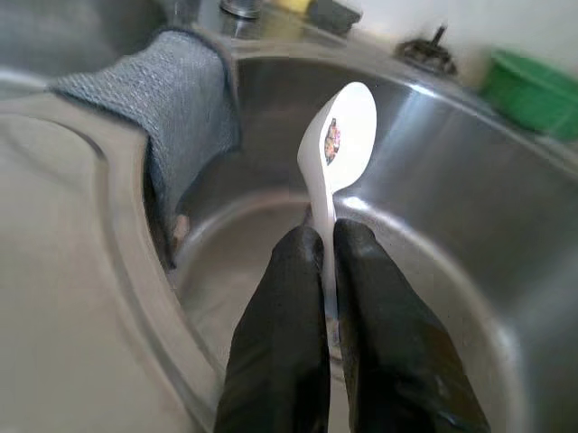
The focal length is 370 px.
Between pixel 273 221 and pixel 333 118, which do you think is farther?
pixel 273 221

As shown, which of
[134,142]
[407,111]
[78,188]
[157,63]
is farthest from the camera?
[407,111]

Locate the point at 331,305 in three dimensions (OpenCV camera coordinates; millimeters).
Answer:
(10, 22, 88)

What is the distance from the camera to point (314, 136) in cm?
13.5

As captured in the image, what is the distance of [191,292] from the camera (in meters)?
0.330

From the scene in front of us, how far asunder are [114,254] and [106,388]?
4.6 cm

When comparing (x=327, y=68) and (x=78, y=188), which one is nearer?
(x=78, y=188)

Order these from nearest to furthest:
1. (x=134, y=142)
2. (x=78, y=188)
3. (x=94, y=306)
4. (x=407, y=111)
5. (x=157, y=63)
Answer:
(x=94, y=306)
(x=78, y=188)
(x=134, y=142)
(x=157, y=63)
(x=407, y=111)

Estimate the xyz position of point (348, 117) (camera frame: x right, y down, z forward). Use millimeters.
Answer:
(25, -40, 152)

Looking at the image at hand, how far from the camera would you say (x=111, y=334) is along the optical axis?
103 millimetres

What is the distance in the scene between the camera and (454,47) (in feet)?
1.397

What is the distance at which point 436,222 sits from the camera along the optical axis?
421mm

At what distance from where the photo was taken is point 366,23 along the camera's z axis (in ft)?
1.399

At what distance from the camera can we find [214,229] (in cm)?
37.4

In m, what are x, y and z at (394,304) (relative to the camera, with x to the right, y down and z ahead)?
(0.018, 0.016, 0.063)

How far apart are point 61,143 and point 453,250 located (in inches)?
15.62

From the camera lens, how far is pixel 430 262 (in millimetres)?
428

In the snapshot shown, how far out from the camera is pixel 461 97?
377 millimetres

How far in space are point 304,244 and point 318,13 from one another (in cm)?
39.1

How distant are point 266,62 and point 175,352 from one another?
0.261 meters

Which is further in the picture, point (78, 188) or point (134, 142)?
point (134, 142)

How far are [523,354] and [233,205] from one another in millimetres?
327
